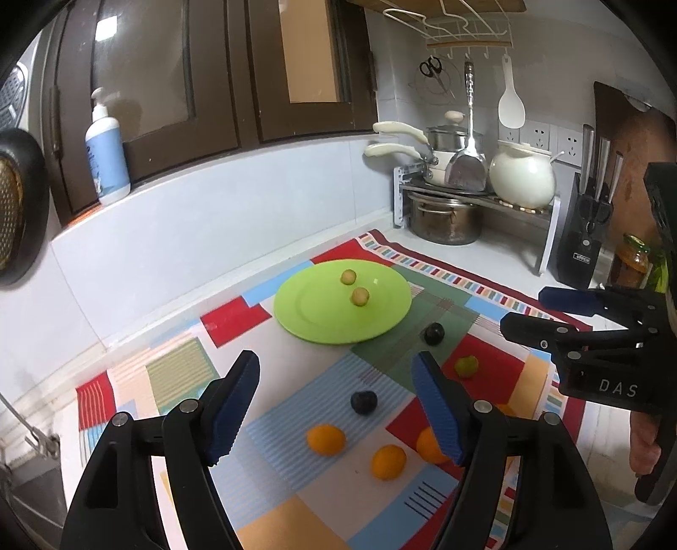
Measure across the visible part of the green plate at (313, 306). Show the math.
Actual size ≈ 21.3 cm
Edge pixels: (274, 306), (411, 297)
Size in the image = √((411 − 274)² + (306 − 297)²) = 137 px
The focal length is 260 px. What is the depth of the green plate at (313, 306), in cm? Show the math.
Depth = focal length × actual size / size in the image = 260 × 21.3 / 137 = 40.4 cm
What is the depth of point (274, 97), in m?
0.403
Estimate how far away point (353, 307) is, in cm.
40.3
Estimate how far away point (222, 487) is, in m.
0.184
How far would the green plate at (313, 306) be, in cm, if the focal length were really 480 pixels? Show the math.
Depth = focal length × actual size / size in the image = 480 × 21.3 / 137 = 74.6 cm
